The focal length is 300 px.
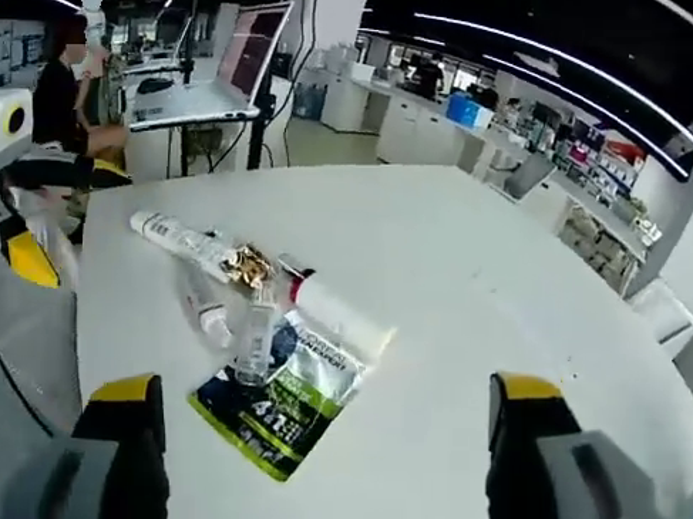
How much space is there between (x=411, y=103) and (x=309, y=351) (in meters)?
2.934

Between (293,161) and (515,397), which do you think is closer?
(515,397)

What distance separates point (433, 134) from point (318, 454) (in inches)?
110.01

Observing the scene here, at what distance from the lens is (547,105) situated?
12.730 ft

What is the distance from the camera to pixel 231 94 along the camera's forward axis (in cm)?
58.1

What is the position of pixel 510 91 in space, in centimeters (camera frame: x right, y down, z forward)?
(314.1, -309.2, 437.7)

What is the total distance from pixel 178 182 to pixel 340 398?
1.594 feet

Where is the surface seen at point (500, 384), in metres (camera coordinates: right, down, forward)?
(0.058, 0.048, 0.096)

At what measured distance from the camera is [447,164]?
2.606m

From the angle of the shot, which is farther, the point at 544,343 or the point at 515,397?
the point at 544,343

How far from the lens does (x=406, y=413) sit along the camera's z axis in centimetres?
27.8

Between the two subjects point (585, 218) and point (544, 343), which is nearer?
point (544, 343)

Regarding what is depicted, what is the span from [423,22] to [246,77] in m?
5.637

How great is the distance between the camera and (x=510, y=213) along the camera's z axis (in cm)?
84.0

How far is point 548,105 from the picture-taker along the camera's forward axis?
3.991 metres

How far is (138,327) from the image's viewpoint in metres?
0.263

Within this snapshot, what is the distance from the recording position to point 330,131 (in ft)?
11.823

